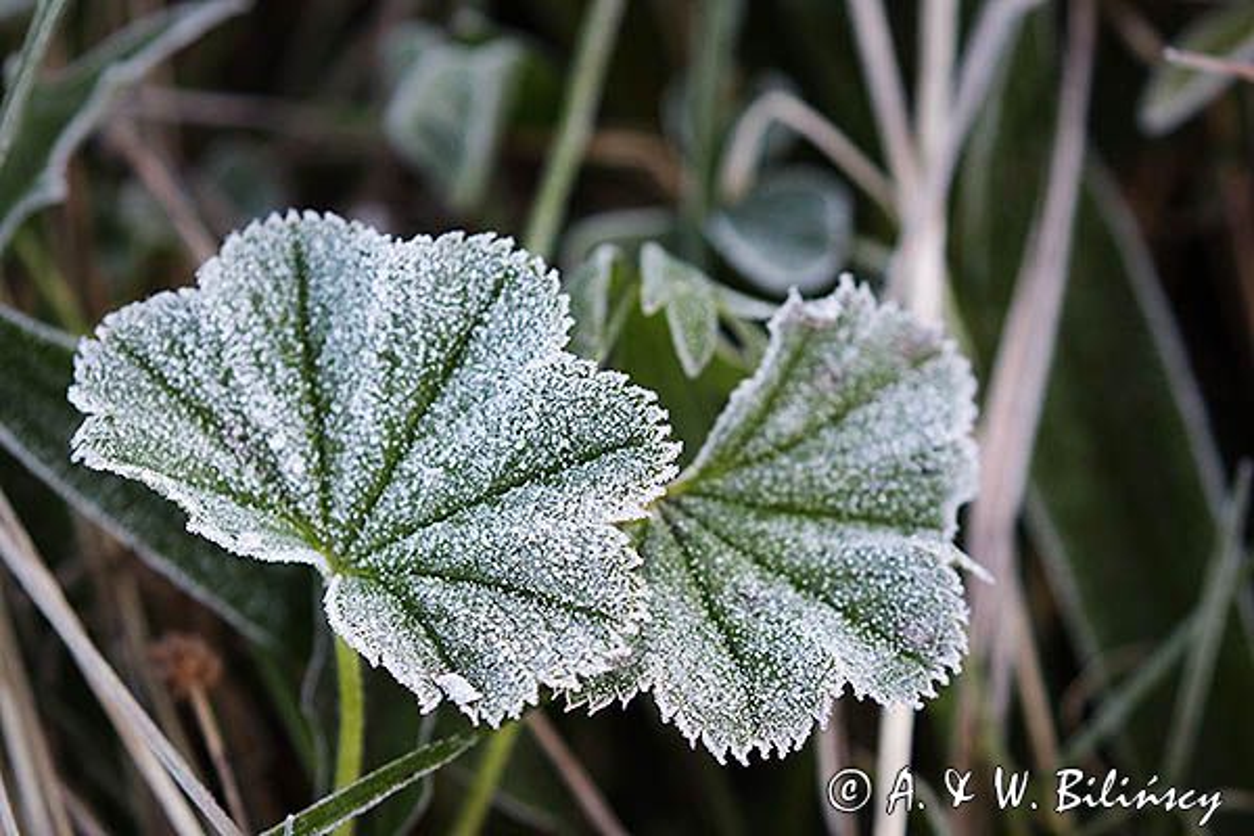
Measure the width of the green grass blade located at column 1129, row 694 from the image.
Approx. 0.3cm
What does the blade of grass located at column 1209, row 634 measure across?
Approx. 0.3cm
